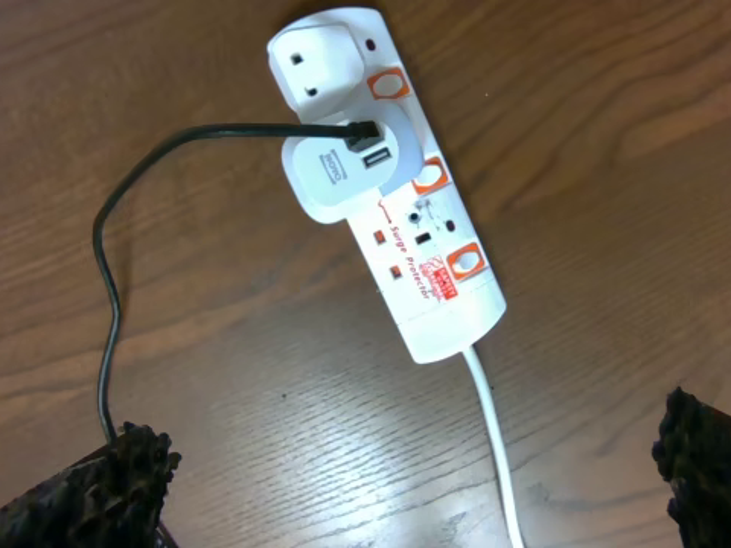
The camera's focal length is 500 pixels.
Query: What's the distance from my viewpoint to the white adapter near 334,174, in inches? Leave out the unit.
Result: 9.7
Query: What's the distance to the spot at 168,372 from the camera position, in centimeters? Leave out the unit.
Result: 33.0
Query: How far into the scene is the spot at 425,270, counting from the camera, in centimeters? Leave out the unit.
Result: 28.7
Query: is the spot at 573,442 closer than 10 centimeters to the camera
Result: No
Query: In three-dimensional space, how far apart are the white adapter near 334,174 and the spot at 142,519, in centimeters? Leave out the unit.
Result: 18.4
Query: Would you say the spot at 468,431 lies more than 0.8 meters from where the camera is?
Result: No
